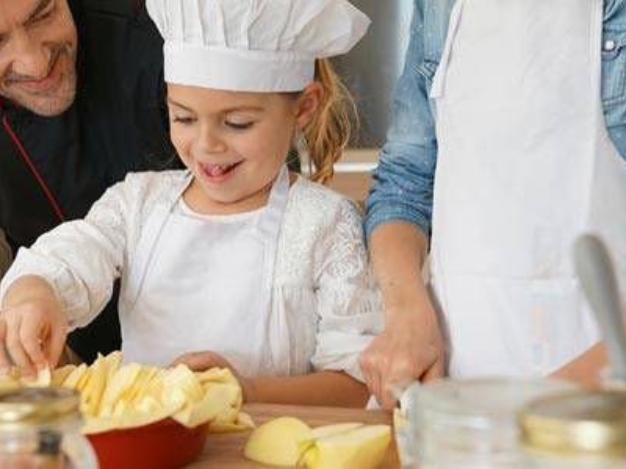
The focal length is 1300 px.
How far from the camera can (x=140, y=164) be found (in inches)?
68.4

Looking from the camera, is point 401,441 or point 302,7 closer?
point 401,441

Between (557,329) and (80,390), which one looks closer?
(80,390)

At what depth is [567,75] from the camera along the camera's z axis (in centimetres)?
123

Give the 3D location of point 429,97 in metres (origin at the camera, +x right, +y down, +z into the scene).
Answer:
(0.12, -0.14, 1.32)

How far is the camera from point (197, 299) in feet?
4.66

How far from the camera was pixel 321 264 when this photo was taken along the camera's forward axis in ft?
4.56

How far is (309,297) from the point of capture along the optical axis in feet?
4.56

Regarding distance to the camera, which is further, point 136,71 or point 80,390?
point 136,71

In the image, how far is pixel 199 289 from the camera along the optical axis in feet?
4.68

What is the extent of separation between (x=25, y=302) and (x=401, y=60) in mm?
2219

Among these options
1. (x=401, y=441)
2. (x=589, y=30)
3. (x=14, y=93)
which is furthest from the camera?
(x=14, y=93)

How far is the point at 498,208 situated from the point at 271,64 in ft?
0.91

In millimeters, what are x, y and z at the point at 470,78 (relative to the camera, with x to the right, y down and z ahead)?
(152, -151, 1269)

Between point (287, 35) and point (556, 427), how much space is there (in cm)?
93

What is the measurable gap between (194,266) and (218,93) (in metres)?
0.21

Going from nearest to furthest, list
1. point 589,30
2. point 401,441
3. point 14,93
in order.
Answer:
point 401,441
point 589,30
point 14,93

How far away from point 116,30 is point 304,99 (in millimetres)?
447

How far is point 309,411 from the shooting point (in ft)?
3.73

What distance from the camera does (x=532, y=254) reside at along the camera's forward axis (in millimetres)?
1256

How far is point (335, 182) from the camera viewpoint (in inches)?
108

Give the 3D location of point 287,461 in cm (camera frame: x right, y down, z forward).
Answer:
(-2, 17, 96)

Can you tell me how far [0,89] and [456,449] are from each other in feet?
4.00
